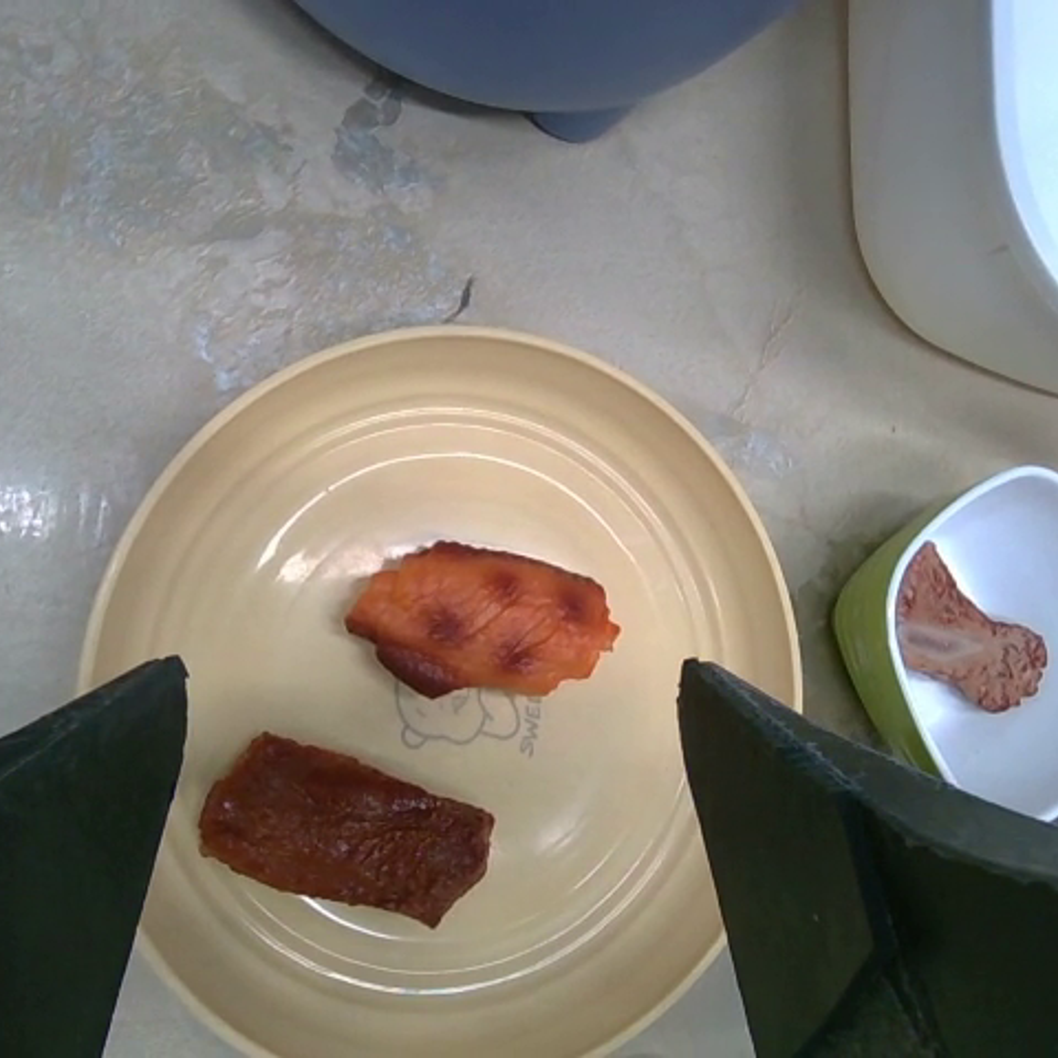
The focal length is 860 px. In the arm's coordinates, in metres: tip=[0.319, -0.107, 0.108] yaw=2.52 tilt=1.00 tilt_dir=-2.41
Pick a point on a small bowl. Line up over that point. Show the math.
Small bowl: at (1023, 545)
Where the gripper would land: (335, 665)
Gap right in the picture ~ 0.231 m
Gap up in the picture ~ 0.039 m
Picture right, in the arm's axes = (cos(yaw), sin(yaw)) = (cos(2.52), sin(2.52)) = (-0.813, 0.582)
Picture up, in the arm's axes = (-sin(yaw), cos(yaw)) = (-0.582, -0.813)
Move = gap right * picture right + gap up * picture up = 0.231 * (-0.813, 0.582) + 0.039 * (-0.582, -0.813) = (-0.211, 0.103) m
New position = tip + move = (0.319, -0.107) + (-0.211, 0.103) = (0.108, -0.004) m
Length of the move = sqrt((-0.211)**2 + 0.103**2) = 0.235 m
Lined up before the move (within 0.02 m)? 0.235 >= 0.02, so no
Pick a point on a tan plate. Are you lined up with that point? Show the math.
Tan plate: at (397, 441)
Where the gripper would land: (335, 665)
Gap right in the picture ~ 0.015 m
Gap up in the picture ~ 0.062 m
Picture right, in the arm's axes = (cos(yaw), sin(yaw)) = (cos(2.52), sin(2.52)) = (-0.813, 0.582)
Picture up, in the arm's axes = (-sin(yaw), cos(yaw)) = (-0.582, -0.813)
Move = gap right * picture right + gap up * picture up = 0.015 * (-0.813, 0.582) + 0.062 * (-0.582, -0.813) = (-0.048, -0.042) m
New position = tip + move = (0.319, -0.107) + (-0.048, -0.042) = (0.271, -0.149) m
Length of the move = sqrt((-0.048)**2 + (-0.042)**2) = 0.064 m
Lined up (within 0.02 m)? 0.064 >= 0.02, so no
